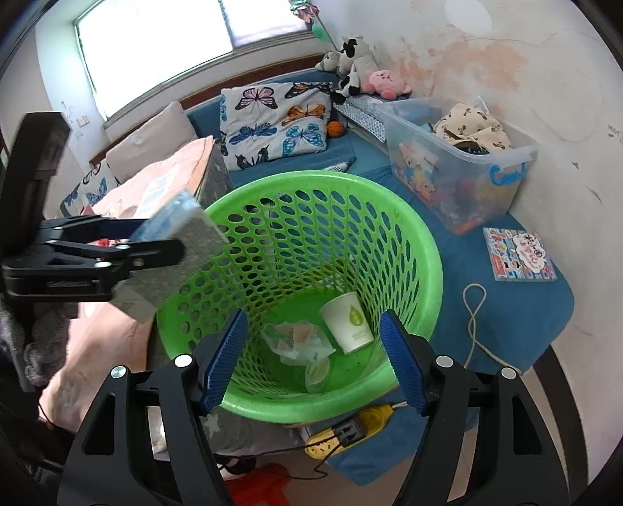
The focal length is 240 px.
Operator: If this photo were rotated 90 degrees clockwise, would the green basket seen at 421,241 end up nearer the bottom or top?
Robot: bottom
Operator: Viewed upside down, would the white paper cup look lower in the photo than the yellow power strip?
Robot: yes
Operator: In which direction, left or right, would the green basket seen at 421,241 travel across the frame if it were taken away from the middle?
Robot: right
